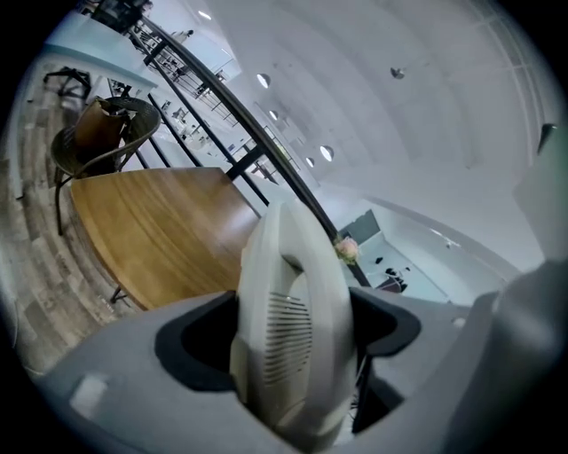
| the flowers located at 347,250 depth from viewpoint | 0.707 meters |
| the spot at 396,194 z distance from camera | 2.237 meters |
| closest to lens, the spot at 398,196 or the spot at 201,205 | the spot at 201,205 |
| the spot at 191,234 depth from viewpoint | 0.316 meters |
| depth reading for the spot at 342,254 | 0.723 meters |
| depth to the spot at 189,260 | 0.269 meters |
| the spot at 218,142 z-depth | 0.763 meters |
